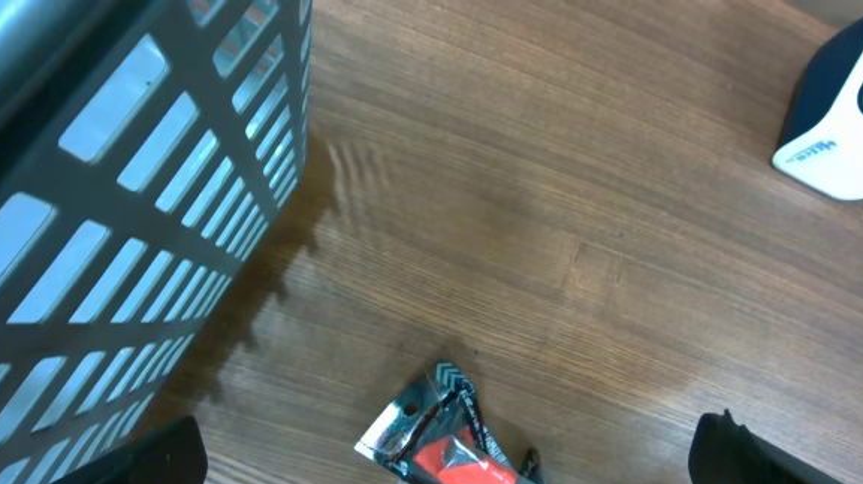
[request] Is the grey slatted basket at (121, 180) located on the left relative to the gripper in this image? True or false?
[reply] True
[request] how much distance between gripper fingers and the white barcode scanner at (860, 105)
[reply] 414mm
[request] Measured only along the gripper's pointing direction, how far away from the fingertips is the grey slatted basket at (121, 180)?
[reply] 36mm
[request] Vertical offset of the grey slatted basket at (121, 180) w.r.t. gripper axis, gripper frame.
[reply] Up by 43mm
